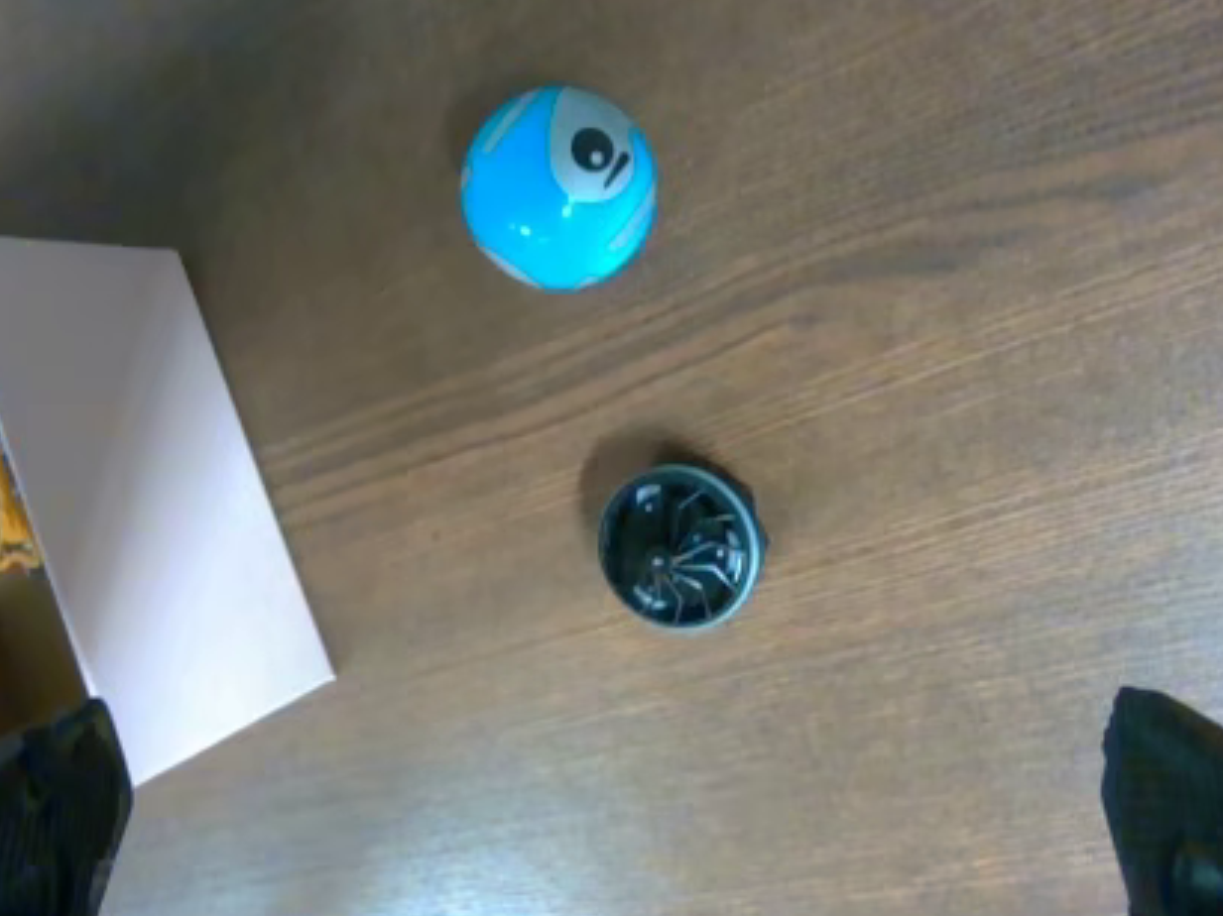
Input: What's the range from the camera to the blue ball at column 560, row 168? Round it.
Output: Approximately 0.27 meters
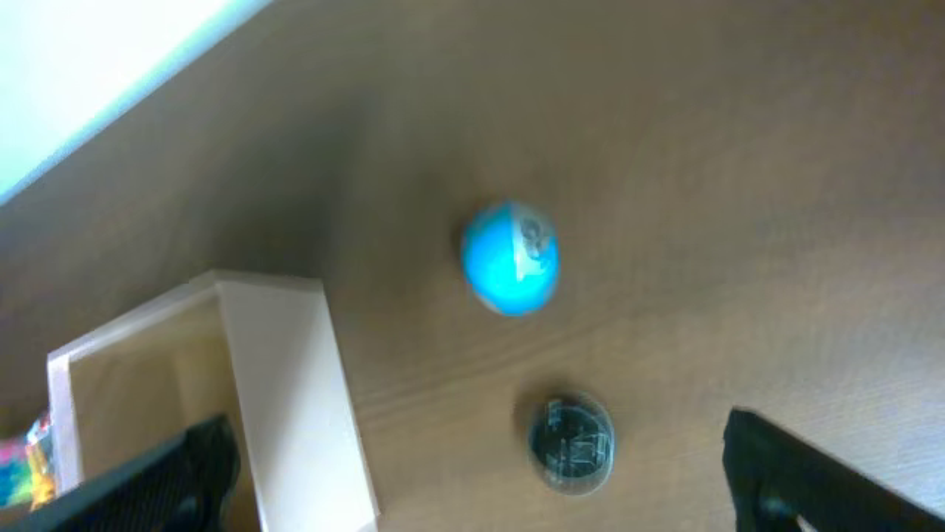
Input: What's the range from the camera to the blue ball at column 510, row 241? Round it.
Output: Approximately 0.27 meters
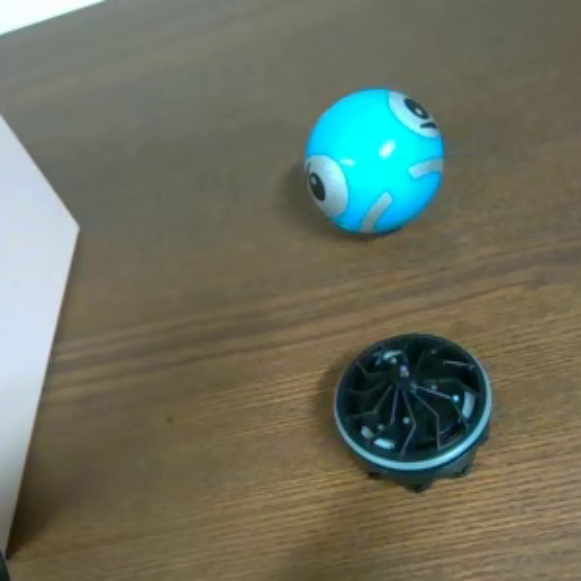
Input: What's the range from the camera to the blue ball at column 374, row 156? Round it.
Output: Approximately 0.25 meters
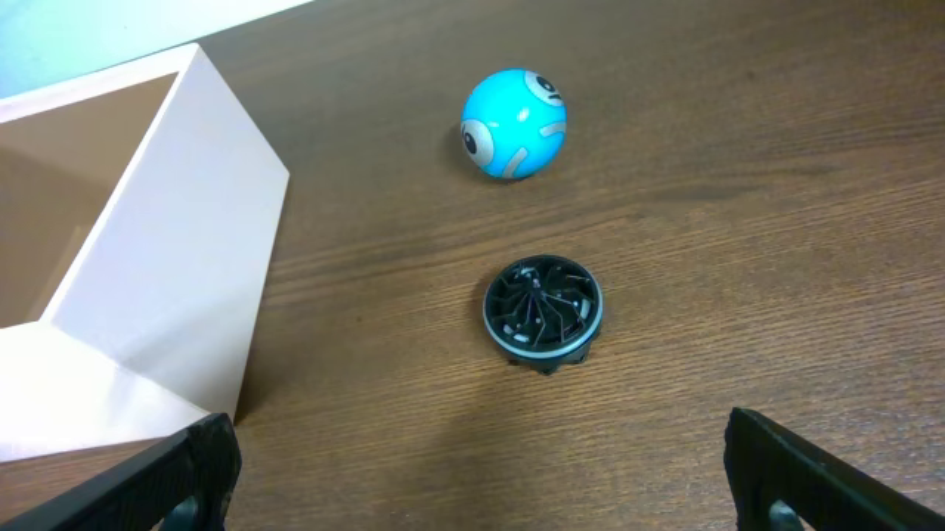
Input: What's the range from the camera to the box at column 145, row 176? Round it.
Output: Approximately 0.22 meters
